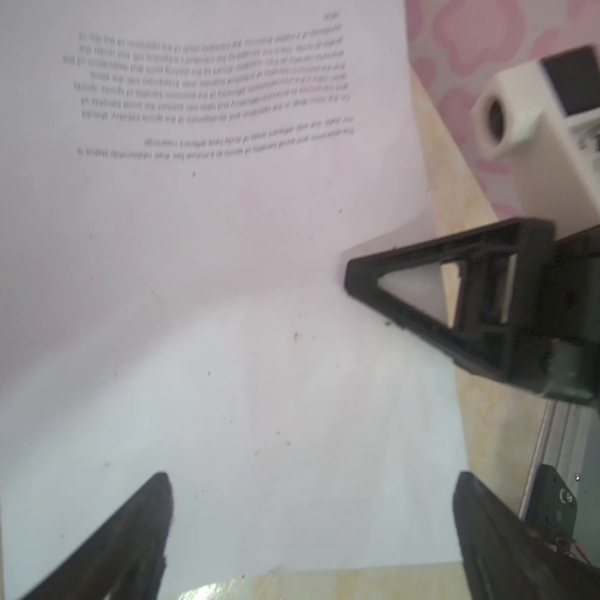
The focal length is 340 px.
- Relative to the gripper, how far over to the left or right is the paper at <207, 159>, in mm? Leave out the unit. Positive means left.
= 59
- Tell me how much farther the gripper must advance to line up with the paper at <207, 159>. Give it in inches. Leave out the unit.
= 5.9
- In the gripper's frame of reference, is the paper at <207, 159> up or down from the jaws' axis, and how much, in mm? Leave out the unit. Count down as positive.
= -68
